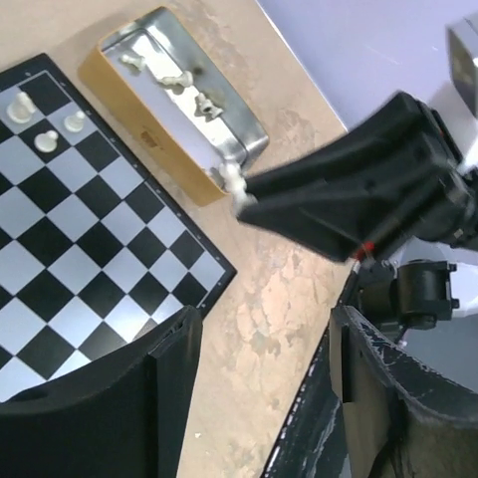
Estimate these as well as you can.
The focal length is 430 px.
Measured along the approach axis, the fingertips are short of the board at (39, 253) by 147 millimetres.
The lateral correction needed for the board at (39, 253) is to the left.
